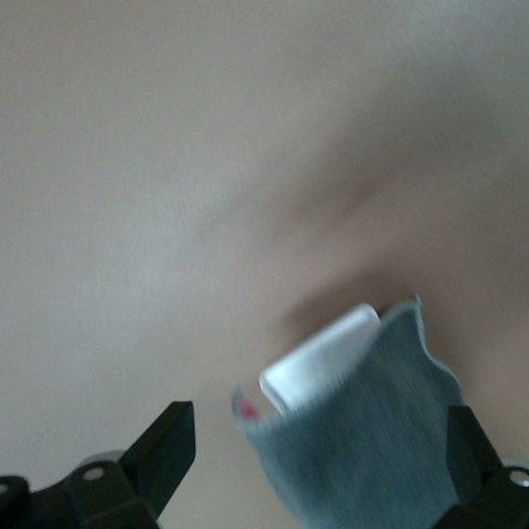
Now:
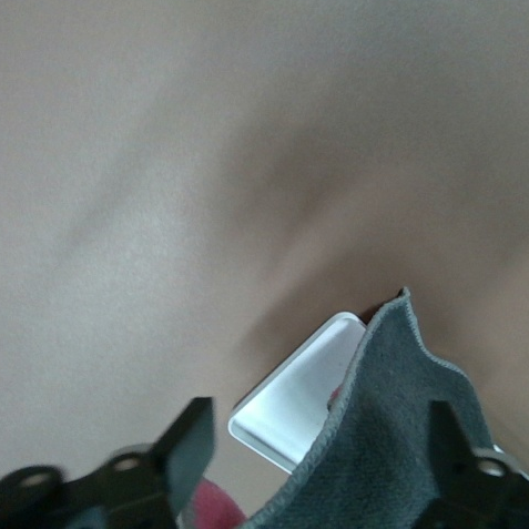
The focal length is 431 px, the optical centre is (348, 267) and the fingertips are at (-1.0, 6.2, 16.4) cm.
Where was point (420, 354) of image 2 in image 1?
[421, 352]
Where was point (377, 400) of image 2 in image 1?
[382, 369]
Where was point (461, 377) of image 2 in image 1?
[452, 379]
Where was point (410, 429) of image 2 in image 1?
[405, 395]
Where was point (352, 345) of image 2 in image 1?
[366, 332]
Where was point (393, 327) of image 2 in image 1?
[402, 324]
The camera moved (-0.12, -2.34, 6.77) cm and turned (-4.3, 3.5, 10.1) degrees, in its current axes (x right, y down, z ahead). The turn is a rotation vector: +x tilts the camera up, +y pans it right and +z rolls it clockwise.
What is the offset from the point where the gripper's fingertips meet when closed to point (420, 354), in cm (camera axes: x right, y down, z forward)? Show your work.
Match in image 1: (421, 352)
Lens distortion: small
Without the rotation = (421, 352) rotated by (4.3, -3.5, -10.1) degrees = (404, 307)
Disparity in y = 307 - 354 = -47 px
Pixels from centre = 307 - 267 = 40 px
Depth = (focal length * move down - pixels from centre * move ahead) / disparity = (431 * (-2.34) - 40 * 6.77) / (-47) = (-1008.54 - 270.8) / (-47) = -1279.34 / (-47) = 27.2 cm
Right of the camera = (x - centre x) * depth / focal length = (420 - 348) * 27.2 / 431 = 4.5 cm
Down from the camera = (y - centre y) * depth / focal length = (354 - 267) * 27.2 / 431 = 5.5 cm
From the fingertips = (right, down, depth) - fingertips = (4.5, 5.5, 27.2) - (-1.0, 6.2, 16.4) = (5.5, -0.7, 10.8) cm
Between the fingers? no
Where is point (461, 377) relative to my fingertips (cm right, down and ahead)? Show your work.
Match in image 1: (452, 379)
Lens distortion: small
Without the rotation = (452, 379) rotated by (4.3, -3.5, -10.1) degrees = (438, 327)
Disparity in y = 327 - 377 = -50 px
Pixels from centre = 327 - 267 = 60 px
Depth = (focal length * move down - pixels from centre * move ahead) / disparity = (431 * (-2.34) - 60 * 6.77) / (-50) = (-1008.54 - 406.2) / (-50) = -1414.74 / (-50) = 28.3 cm
Right of the camera = (x - centre x) * depth / focal length = (461 - 348) * 28.3 / 431 = 7.4 cm
Down from the camera = (y - centre y) * depth / focal length = (377 - 267) * 28.3 / 431 = 7.2 cm
From the fingertips = (right, down, depth) - fingertips = (7.4, 7.2, 28.3) - (-1.0, 6.2, 16.4) = (8.4, 1.0, 11.9) cm
Between the fingers? no
